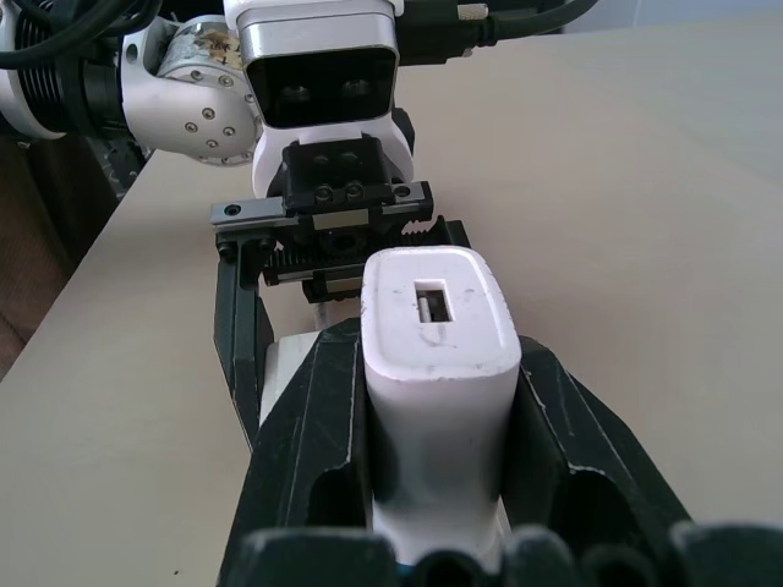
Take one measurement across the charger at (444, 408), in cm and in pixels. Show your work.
Real size ≈ 2.0 cm
Edge pixels: (372, 408), (510, 408)
Apparent size = 510 − 372 = 138 px
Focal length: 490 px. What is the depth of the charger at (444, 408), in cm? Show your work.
Depth = focal length × real size / apparent size = 490 × 2.0 / 138 = 7.1 cm
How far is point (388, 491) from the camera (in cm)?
7.8
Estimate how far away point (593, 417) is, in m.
0.066
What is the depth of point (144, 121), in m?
0.230
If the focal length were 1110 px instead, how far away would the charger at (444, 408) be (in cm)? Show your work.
Depth = focal length × real size / apparent size = 1110 × 2.0 / 138 = 16.1 cm
